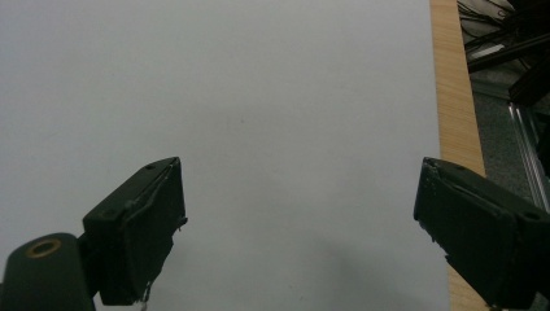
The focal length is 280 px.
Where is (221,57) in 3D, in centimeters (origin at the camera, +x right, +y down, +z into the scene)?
(-3.7, -6.8, 19.5)

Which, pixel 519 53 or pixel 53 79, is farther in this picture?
pixel 519 53

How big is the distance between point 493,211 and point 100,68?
212 millimetres

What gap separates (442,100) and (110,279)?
228mm

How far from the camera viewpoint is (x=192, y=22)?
0.700ft

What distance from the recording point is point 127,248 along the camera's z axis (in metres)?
0.06

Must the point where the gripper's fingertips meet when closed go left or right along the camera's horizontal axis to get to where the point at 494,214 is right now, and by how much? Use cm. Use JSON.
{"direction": "right", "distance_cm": 4.3}

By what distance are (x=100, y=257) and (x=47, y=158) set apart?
11.5cm

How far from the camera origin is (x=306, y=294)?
0.12 m

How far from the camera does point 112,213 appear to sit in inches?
2.47

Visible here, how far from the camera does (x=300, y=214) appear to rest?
14.0 centimetres

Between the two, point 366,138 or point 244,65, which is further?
point 244,65

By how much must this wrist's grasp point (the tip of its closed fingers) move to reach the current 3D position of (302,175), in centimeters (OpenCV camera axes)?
(0.6, 0.4, 3.9)

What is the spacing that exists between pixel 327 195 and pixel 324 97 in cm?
6.9

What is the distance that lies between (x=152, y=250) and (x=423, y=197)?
0.08 meters

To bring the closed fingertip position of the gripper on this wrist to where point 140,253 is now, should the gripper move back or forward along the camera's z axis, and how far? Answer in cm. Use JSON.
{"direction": "back", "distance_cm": 4.6}

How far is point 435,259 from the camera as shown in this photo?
0.13m

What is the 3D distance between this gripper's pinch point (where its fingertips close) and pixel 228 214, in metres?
0.04

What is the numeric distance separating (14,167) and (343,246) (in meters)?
0.17

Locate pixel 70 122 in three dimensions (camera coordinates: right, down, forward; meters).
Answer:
(-0.114, -0.018, 0.157)

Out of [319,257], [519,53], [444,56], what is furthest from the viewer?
[519,53]

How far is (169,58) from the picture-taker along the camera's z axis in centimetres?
19.1

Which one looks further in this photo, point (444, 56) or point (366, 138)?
point (444, 56)

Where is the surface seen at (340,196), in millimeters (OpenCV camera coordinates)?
(34, 22, 147)

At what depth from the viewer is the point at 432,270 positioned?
131mm

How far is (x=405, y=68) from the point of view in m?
0.21

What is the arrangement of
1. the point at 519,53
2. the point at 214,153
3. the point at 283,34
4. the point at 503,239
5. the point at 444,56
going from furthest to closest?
the point at 519,53
the point at 444,56
the point at 283,34
the point at 214,153
the point at 503,239
